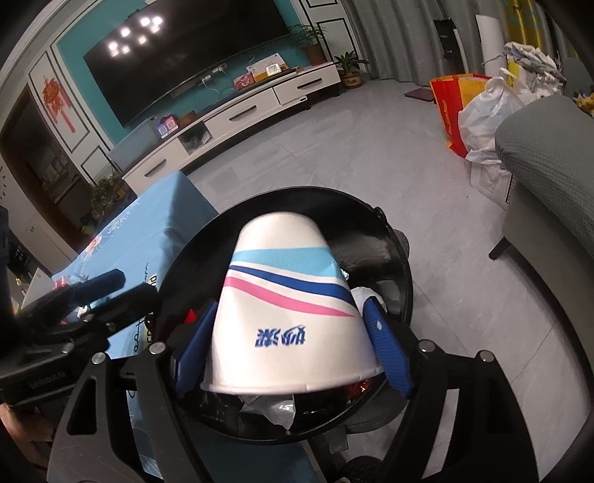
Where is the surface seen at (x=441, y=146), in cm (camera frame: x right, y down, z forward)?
(68.0, -43.8, 83.2)

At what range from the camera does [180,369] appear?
2.50 inches

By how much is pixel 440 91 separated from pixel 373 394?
40.62 inches

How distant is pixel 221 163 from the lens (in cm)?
157.5

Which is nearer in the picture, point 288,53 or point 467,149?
point 467,149

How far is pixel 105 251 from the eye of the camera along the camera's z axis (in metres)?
0.382

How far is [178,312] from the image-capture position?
0.672 ft

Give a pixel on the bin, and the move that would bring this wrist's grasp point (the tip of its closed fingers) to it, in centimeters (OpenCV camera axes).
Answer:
(401,268), offset (6.7, -2.0, 0.4)

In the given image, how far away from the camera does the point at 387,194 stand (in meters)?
0.773

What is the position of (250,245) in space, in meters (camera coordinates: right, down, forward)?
(-0.021, 0.002, 0.111)

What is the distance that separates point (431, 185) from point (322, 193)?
2.354 ft

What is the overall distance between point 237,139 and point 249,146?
0.228 meters

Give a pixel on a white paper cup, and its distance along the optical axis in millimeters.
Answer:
[294, 297], 95 millimeters

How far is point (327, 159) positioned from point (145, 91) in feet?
5.473

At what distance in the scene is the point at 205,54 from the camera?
1304mm

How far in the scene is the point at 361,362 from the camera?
8.1 cm

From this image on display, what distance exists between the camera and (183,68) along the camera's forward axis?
1.317 meters

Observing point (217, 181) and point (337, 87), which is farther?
point (337, 87)

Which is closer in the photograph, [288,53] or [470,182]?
[470,182]
